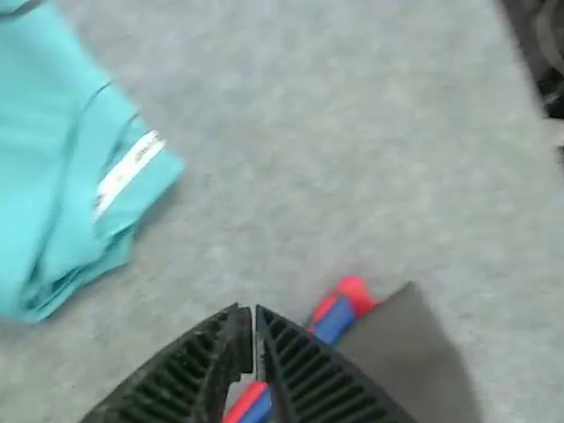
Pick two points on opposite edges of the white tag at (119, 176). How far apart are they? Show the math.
True span ≈ 4.8 cm
Opposite edges: (95, 202), (158, 136)
Span in pixels = √((158 - 95)² + (202 - 136)²) = 91 px
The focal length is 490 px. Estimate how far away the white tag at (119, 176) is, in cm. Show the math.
Depth = focal length · true span / span in pixels = 490 · 4.8 / 91 = 25.8 cm
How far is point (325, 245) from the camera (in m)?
0.313
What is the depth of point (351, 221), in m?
0.320
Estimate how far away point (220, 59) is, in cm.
28.3
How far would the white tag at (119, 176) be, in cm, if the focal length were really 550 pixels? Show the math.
Depth = focal length · true span / span in pixels = 550 · 4.8 / 91 = 29.0 cm
